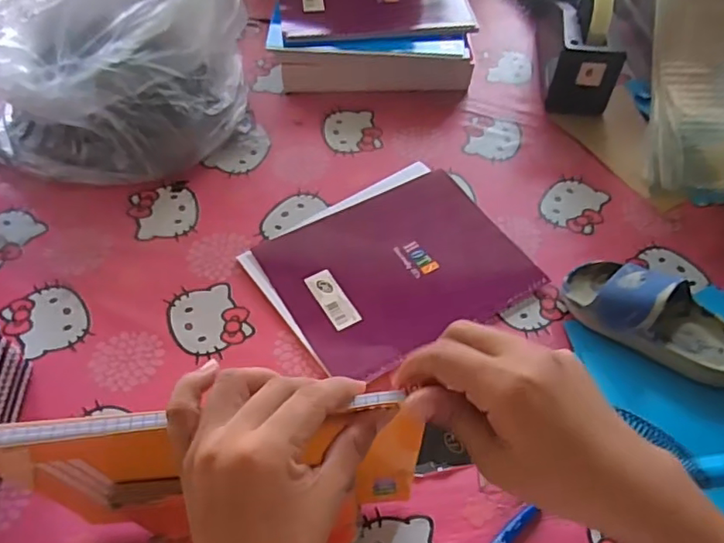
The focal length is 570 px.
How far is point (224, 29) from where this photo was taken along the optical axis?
67.6cm

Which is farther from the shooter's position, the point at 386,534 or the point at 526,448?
the point at 386,534

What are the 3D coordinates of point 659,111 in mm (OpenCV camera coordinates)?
(350, -186, 666)

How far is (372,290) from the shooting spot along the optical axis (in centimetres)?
58.1

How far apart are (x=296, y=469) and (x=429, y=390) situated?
0.072 metres

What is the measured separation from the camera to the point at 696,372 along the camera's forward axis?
1.600ft

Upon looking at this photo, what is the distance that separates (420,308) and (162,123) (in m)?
0.354

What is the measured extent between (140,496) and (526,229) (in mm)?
472

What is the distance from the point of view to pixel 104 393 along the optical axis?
0.521 m

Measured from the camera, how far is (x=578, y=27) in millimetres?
720

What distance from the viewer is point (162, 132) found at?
654mm

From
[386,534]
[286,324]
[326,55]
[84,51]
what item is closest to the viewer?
[386,534]

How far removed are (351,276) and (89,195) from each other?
322mm

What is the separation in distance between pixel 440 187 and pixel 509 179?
3.45 inches

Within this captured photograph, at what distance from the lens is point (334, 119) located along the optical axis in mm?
747

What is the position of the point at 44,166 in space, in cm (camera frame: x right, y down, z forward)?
(-36.3, -11.9, 67.7)

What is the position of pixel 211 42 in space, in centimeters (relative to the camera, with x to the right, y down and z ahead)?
(-16.8, -25.5, 66.5)

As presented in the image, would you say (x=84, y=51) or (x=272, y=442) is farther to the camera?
(x=84, y=51)

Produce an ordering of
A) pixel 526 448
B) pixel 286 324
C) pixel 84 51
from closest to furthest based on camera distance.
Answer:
pixel 526 448
pixel 286 324
pixel 84 51

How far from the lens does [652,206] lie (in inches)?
25.80

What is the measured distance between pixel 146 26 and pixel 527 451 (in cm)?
60.2

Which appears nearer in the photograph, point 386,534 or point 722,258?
point 386,534

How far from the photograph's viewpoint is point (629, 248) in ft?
2.038
